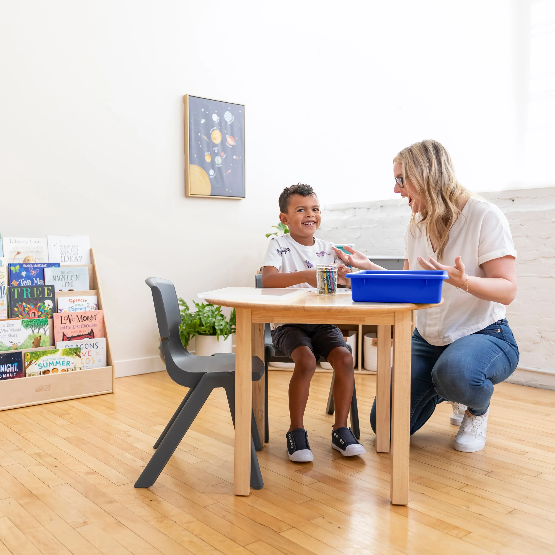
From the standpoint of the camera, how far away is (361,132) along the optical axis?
14.4 ft

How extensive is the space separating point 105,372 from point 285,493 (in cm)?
162

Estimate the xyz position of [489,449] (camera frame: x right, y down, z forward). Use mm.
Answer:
(829, 674, 2110)

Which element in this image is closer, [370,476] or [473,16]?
[370,476]

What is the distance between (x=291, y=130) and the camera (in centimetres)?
419

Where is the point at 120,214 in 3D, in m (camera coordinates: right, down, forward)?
(-0.98, -0.40, 3.35)

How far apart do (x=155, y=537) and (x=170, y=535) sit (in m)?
0.04

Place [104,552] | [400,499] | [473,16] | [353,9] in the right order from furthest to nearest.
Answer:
[353,9], [473,16], [400,499], [104,552]

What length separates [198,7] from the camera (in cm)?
361

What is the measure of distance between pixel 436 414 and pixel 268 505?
125 cm

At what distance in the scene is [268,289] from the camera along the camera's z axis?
2012 mm

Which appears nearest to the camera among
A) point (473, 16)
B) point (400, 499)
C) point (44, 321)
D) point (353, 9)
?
point (400, 499)

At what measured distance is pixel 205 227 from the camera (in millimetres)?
3746

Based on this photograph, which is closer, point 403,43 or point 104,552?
point 104,552

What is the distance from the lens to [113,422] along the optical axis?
2.46 meters

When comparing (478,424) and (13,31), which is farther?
(13,31)

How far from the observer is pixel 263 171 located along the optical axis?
404cm

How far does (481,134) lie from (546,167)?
505 millimetres

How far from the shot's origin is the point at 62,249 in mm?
3089

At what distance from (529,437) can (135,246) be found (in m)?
2.44

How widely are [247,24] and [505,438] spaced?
320 centimetres

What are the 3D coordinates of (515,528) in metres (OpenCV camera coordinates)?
(0.65, 0.69, 1.48)

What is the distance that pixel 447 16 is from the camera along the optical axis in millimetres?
3811
